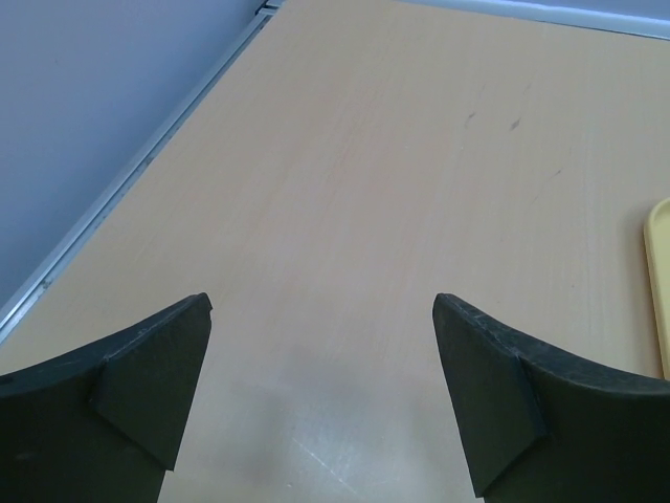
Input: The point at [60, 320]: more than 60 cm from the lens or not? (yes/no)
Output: no
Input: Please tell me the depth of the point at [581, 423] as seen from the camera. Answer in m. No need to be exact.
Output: 0.06 m
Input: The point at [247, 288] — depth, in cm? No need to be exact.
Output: 25 cm
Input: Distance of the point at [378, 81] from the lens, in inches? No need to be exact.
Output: 14 in
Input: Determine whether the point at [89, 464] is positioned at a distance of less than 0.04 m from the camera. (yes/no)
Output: no
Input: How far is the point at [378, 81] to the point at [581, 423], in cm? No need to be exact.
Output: 34 cm
